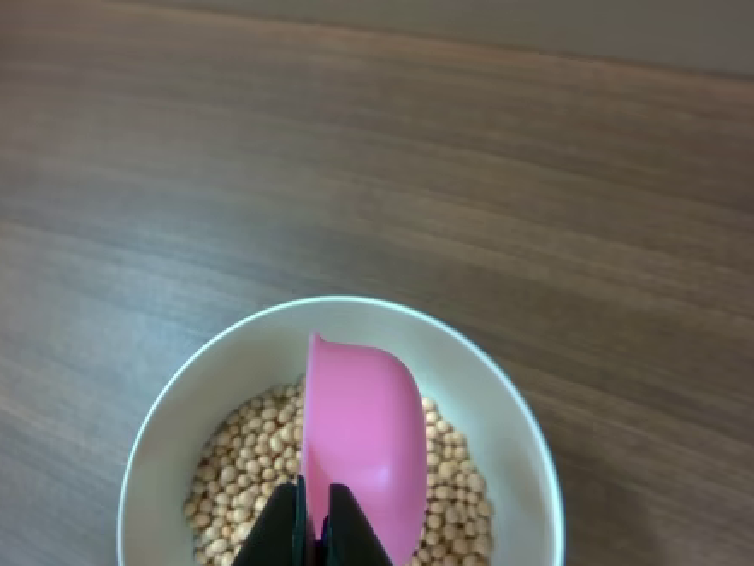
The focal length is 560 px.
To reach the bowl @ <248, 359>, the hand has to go left.
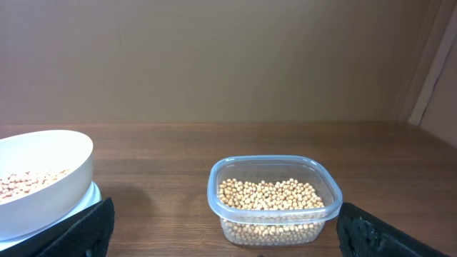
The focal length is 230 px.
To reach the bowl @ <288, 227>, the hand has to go right.
